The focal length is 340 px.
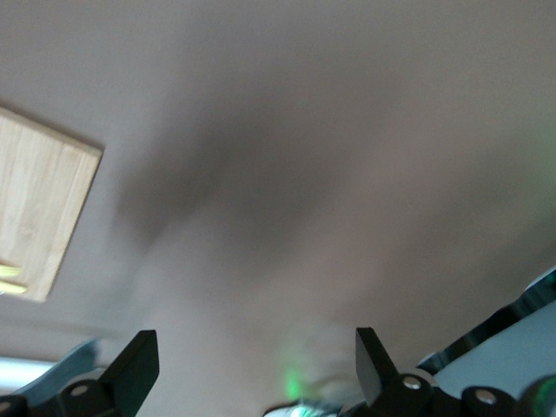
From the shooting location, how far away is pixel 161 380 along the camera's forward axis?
798 mm

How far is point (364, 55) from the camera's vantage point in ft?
1.28

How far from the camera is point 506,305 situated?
0.72m

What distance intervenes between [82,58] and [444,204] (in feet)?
1.75

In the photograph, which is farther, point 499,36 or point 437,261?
point 437,261

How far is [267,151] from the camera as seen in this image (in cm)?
45.5

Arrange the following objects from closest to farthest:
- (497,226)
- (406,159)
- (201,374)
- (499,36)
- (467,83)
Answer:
(499,36) < (467,83) < (406,159) < (497,226) < (201,374)

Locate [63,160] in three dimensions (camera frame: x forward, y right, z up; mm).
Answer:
(419, -272, 62)

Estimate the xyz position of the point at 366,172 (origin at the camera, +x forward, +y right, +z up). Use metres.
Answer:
(0.487, 0.125, 0.054)

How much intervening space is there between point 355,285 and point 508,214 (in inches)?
11.30

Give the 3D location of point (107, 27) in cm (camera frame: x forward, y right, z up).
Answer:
(35.1, -18.2, 19.3)

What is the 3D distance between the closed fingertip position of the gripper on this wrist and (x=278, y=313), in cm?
53.0

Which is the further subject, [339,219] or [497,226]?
[497,226]

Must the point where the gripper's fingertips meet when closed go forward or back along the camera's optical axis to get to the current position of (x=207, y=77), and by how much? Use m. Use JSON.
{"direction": "forward", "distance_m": 0.226}

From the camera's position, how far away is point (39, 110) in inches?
15.59

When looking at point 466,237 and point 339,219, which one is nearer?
point 339,219

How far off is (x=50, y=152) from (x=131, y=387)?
15.33 inches

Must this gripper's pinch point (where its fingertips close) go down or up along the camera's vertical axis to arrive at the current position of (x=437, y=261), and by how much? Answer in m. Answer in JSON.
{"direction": "down", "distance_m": 0.036}

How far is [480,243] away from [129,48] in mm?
620

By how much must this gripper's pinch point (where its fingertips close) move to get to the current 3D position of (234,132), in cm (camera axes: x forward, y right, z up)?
(27.0, -4.8, 16.0)

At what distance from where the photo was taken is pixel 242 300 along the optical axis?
0.64 metres

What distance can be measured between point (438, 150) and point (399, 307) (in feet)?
1.18

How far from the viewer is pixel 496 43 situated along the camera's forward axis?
1.291ft

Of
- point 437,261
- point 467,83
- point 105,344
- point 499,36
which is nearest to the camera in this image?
point 499,36

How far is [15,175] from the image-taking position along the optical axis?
426 mm

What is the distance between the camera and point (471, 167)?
1.626ft

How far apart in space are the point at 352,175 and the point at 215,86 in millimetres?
225
